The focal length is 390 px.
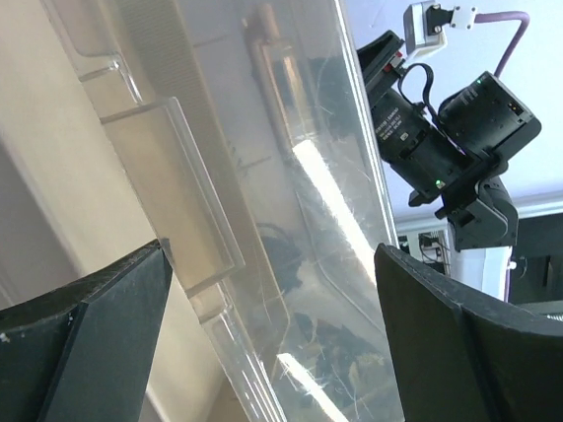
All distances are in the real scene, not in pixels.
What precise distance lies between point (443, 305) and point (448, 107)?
0.308m

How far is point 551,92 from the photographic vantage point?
627mm

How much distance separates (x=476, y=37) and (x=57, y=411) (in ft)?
2.232

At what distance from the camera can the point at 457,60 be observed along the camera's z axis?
60.4cm

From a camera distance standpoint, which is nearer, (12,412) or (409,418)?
(12,412)

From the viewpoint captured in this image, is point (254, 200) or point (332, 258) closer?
point (254, 200)

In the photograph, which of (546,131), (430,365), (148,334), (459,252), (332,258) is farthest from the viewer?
(546,131)

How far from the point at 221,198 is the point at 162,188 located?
0.073 ft

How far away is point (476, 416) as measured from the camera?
0.250ft

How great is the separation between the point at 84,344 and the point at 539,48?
723mm

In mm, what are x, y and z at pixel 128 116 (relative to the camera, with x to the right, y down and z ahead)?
(-52, -32, 131)

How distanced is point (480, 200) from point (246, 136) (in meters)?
0.285

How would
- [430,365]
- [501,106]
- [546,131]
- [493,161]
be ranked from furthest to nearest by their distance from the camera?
1. [546,131]
2. [493,161]
3. [501,106]
4. [430,365]

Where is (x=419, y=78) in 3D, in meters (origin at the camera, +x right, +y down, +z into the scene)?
(0.222, -0.214, 0.618)

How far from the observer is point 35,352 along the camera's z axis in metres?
0.065

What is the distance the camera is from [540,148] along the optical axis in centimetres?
69.8

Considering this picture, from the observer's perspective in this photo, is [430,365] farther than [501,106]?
No

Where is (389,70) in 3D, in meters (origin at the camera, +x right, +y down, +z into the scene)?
(0.094, -0.121, 0.331)

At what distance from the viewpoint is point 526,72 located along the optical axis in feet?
2.002

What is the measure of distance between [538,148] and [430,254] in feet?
1.281

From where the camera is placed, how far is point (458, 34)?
0.577 metres

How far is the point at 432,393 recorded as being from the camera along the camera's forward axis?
9.5cm

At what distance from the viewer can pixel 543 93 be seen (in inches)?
24.86
